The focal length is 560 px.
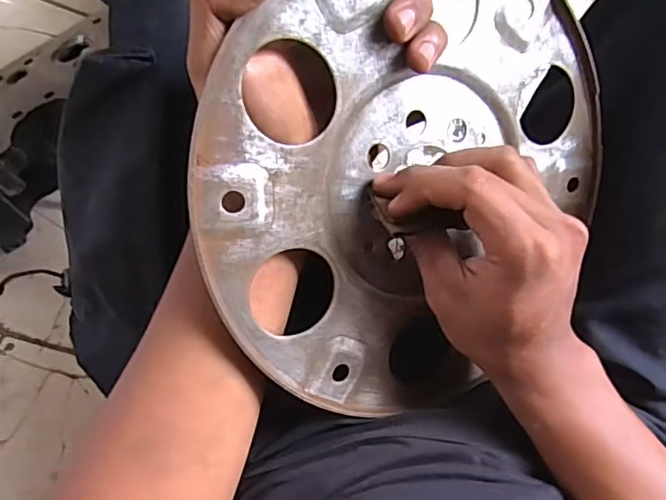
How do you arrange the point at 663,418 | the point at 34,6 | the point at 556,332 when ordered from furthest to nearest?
1. the point at 34,6
2. the point at 663,418
3. the point at 556,332

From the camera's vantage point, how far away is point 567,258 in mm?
265

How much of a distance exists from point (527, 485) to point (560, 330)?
0.09 meters

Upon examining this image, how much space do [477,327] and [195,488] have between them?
169 millimetres

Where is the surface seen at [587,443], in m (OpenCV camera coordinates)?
(0.139, 0.106, 0.290)

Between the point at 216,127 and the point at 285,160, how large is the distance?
0.04m

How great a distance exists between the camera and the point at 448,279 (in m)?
0.29

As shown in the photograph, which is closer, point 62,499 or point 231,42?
point 231,42

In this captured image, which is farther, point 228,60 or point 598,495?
point 598,495

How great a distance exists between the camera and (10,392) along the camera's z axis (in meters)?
0.70

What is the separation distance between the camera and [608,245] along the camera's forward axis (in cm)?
35.6

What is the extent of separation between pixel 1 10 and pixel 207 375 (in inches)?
26.60

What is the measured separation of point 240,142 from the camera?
267 mm

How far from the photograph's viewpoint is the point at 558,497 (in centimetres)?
30.1

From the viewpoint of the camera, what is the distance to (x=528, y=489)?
0.969 ft

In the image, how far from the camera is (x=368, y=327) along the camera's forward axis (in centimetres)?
32.3

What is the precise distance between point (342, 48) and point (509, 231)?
11.9 centimetres

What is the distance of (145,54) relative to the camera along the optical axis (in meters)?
0.30

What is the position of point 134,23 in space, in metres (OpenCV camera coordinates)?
(-0.101, -0.116, 0.307)

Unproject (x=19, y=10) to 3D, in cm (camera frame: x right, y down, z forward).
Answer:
(-38.7, -29.5, 75.1)

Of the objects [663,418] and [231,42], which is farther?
[663,418]

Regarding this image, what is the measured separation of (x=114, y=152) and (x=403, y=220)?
0.17 metres

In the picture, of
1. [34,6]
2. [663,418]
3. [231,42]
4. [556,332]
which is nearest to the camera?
[231,42]
